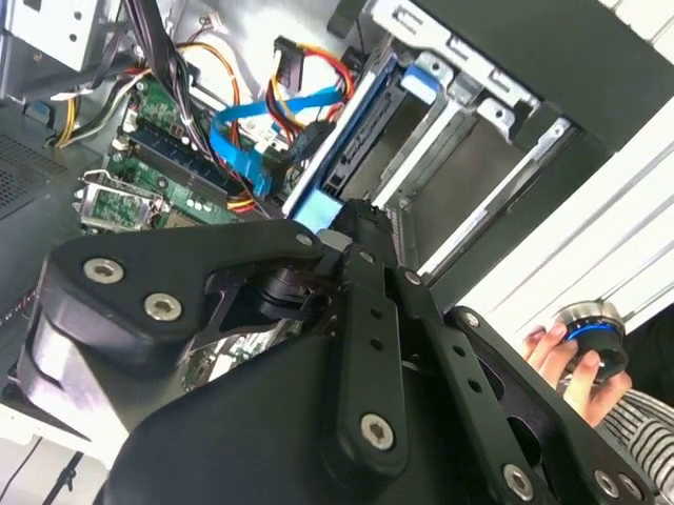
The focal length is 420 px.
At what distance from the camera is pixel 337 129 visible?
20.8cm

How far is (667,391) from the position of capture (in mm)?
673

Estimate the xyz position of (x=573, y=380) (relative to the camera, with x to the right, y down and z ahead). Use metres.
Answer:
(0.228, 0.124, 0.396)

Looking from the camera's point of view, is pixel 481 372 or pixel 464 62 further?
pixel 464 62

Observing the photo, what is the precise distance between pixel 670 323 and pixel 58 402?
83.3 centimetres

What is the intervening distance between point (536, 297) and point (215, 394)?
432 millimetres

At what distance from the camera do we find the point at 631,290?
0.42 m

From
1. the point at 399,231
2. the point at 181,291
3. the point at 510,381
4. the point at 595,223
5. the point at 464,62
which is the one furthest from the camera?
the point at 595,223

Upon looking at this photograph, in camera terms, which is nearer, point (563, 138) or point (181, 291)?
point (181, 291)

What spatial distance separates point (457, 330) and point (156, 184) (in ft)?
1.14

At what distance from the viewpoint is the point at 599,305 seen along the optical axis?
0.42 meters

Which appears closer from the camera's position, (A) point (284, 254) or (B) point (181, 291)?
(B) point (181, 291)

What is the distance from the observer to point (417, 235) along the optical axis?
321 mm

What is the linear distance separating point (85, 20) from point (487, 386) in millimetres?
211

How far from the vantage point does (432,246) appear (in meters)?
0.28

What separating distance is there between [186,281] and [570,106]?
0.16 m

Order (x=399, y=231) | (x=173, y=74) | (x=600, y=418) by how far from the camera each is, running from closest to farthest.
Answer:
(x=173, y=74)
(x=399, y=231)
(x=600, y=418)

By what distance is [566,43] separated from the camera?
0.16m

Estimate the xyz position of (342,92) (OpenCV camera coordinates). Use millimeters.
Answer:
(5, -96, 253)

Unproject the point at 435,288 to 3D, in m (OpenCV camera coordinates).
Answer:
(0.053, 0.020, 0.221)

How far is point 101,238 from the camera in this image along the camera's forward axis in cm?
7.6

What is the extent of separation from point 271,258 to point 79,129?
33.5cm

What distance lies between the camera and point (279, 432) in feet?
0.21
